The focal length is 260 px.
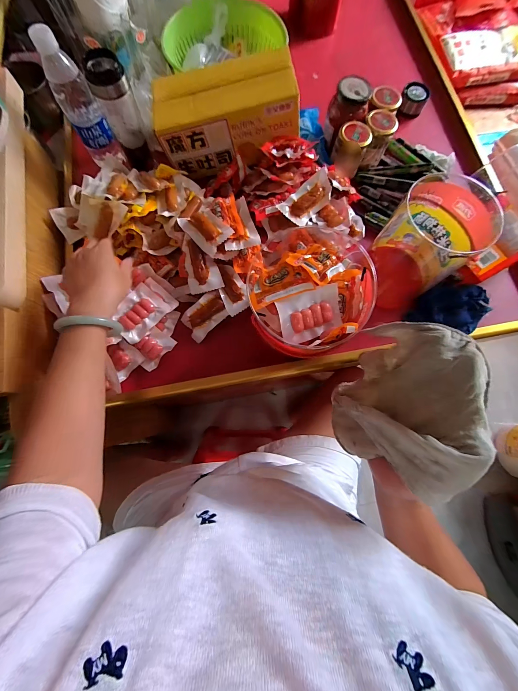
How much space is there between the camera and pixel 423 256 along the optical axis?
0.513m

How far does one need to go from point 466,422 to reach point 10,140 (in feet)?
2.433

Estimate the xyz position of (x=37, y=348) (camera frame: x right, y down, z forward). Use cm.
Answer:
(-34.5, 0.5, 41.0)

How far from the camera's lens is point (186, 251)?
1.552 feet

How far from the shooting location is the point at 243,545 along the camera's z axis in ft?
0.779

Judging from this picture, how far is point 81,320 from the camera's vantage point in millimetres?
332

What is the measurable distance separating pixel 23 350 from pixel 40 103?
0.597 m

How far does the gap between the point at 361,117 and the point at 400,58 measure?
1.060ft

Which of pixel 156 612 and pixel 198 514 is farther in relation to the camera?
pixel 198 514

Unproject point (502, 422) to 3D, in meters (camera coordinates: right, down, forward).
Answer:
(1.024, 0.325, 1.104)

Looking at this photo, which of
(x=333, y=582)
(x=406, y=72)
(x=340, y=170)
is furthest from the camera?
(x=406, y=72)

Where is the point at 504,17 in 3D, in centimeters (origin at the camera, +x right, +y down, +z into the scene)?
(142.1, -189.9, 152.1)

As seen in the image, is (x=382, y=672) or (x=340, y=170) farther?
(x=340, y=170)

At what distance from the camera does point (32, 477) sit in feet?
0.915

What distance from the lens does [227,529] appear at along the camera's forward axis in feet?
0.814

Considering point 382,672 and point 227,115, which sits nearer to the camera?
point 382,672

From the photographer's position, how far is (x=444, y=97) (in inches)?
25.23

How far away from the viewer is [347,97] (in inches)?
20.41

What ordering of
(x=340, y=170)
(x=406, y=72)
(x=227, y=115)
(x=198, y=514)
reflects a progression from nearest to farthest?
1. (x=198, y=514)
2. (x=227, y=115)
3. (x=340, y=170)
4. (x=406, y=72)

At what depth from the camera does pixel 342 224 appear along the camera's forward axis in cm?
48.9

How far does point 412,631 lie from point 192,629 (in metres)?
0.156

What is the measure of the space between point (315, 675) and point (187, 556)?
114 millimetres

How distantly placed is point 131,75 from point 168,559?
0.870 m
